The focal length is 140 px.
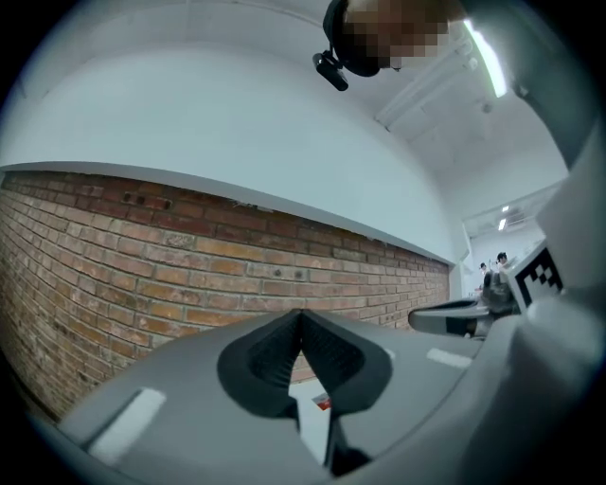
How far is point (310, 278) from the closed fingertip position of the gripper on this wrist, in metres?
0.468

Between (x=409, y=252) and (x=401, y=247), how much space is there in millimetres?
238

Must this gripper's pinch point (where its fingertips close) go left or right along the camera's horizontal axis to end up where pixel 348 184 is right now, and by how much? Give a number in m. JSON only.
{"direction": "right", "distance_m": 0.203}

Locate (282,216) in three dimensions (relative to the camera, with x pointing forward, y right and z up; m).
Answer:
(0.576, -0.078, 0.105)

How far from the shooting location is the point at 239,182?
1.248 ft

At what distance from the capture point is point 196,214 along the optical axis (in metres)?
0.431

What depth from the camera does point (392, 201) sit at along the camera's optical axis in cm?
75.3

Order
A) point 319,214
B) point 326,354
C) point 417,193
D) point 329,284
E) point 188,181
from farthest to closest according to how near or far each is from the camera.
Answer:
point 417,193 > point 329,284 > point 319,214 > point 188,181 > point 326,354

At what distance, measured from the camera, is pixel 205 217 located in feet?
1.459

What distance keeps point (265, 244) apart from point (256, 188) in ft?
0.680

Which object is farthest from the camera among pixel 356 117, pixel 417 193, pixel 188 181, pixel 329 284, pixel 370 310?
pixel 417 193

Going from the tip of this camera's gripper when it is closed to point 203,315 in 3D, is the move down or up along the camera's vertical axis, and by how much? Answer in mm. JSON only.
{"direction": "down", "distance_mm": 183}

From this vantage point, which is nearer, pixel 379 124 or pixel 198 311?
pixel 198 311

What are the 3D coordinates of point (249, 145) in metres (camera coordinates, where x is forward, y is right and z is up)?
(0.421, -0.180, 0.334)

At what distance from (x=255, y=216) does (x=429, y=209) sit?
1608 millimetres

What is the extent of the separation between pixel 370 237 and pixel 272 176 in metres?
0.579

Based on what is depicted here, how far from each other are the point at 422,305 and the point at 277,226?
137.8 cm

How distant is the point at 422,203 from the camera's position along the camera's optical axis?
106.3 cm

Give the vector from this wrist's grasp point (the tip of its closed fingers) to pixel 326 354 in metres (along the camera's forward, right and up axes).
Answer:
(-0.039, 0.007, -0.014)

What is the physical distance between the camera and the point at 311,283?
1.857 ft

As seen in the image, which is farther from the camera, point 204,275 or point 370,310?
point 370,310

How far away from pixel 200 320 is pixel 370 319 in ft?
2.528

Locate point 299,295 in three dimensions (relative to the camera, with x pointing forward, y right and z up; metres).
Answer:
(0.532, -0.008, -0.206)

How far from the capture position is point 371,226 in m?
0.598

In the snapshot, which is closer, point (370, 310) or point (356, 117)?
point (370, 310)

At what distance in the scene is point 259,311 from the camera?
45.5cm

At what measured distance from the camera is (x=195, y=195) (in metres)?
0.440
